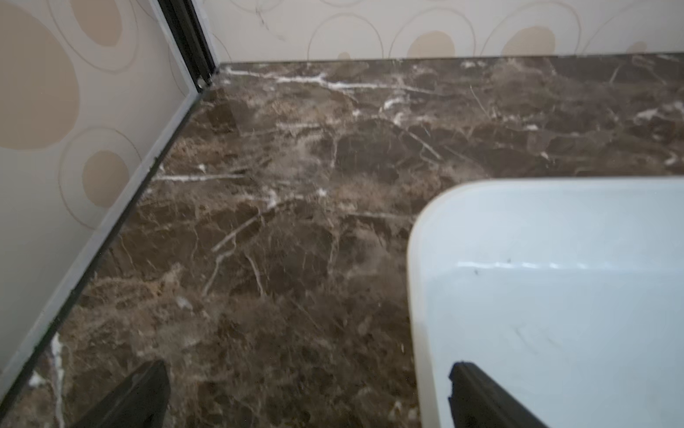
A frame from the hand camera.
Please tell me the depth of pixel 279,40 as seen from the camera. I need it in mm. Number only. 397
i need the depth for pixel 61,137
I need it in mm. Number only. 240
Compared with pixel 160,317, is pixel 524,14 closer to the camera? Yes or no? No.
Say the depth of pixel 580,31. I need it in mm. Number only. 370
What distance separates pixel 61,137 from pixel 160,317, in mm? Number only. 194
